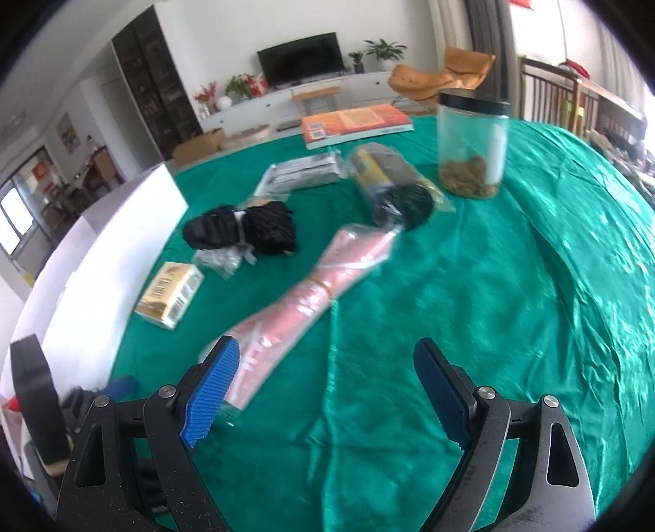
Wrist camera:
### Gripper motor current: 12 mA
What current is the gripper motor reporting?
12 mA

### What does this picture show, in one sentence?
It shows a gripper's view of assorted packaged items on a green-covered table in a bright living room.

### How far is the orange book located at (356,123) from me, looking through this camera (millimetres)?
420 millimetres

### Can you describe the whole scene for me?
A table covered with a shiny green sheet holds a clear jar, an orange flat box or book, a small carton, a black bundle and several plastic-wrapped items. Two dark gripper fingers reach in from the bottom of the view. Behind the table is a bright living room with a television, potted plants and a tan leather chair.

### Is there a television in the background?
Yes, there is.

### Using depth, how far is the orange book located at (356,123) from pixel (236,90) (millimetres)?
2747 millimetres

